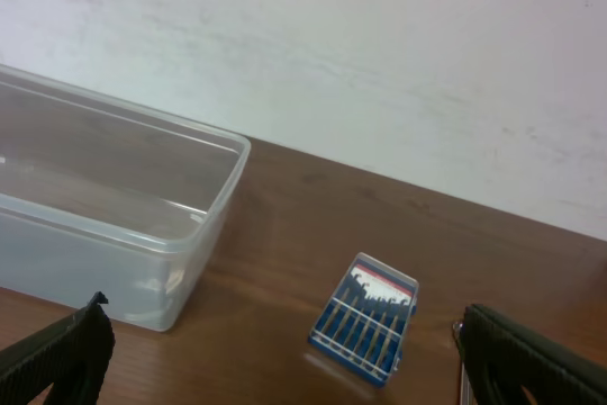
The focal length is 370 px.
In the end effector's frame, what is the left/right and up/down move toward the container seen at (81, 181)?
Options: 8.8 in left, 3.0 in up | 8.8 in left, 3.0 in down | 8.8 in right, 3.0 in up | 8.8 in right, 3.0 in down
8.8 in left, 3.0 in down
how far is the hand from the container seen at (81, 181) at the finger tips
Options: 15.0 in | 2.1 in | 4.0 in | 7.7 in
15.0 in
